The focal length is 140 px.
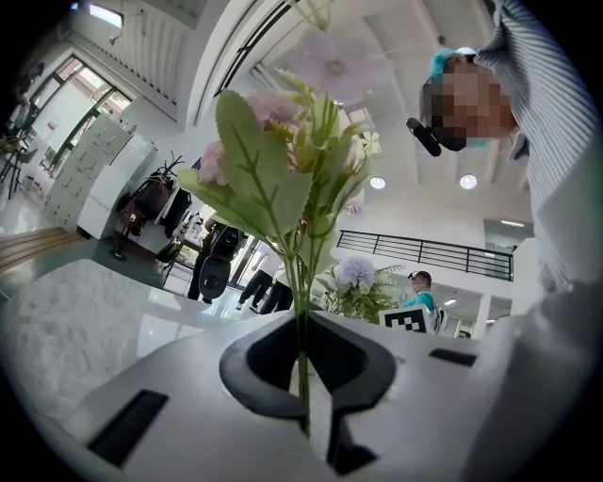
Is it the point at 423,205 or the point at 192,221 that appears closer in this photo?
the point at 192,221

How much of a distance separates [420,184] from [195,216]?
7.722 m

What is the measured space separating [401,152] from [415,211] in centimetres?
230.1

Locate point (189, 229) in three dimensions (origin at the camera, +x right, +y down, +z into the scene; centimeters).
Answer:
(-198.3, -21.1, 214.2)

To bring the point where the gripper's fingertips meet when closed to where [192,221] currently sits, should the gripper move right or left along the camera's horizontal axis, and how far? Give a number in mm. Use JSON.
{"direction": "left", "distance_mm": 2026}

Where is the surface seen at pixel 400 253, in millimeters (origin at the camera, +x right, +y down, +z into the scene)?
(3479, 444, 4399)

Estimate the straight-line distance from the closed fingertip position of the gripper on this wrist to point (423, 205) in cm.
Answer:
658.5

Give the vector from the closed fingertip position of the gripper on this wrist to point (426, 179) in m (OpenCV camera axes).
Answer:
(5.005, -2.548, 4.264)

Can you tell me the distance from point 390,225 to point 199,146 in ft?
20.971

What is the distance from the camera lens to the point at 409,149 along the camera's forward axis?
3.809 m

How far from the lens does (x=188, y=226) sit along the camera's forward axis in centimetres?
215.4

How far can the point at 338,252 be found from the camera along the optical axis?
5853 millimetres

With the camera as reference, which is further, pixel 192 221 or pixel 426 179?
pixel 426 179

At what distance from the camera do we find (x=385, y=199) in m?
5.590

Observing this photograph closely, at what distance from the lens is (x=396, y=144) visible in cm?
393.0

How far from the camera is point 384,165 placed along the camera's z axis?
4.862 meters

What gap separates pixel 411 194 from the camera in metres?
4.930

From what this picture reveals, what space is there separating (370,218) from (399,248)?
178.5 centimetres

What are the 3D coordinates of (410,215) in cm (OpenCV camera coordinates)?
(420.3, -101.0, 468.9)

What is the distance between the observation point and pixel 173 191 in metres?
1.827

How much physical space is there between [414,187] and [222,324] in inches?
285.43

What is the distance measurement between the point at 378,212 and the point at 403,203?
1121 millimetres

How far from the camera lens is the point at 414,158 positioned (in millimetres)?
3994
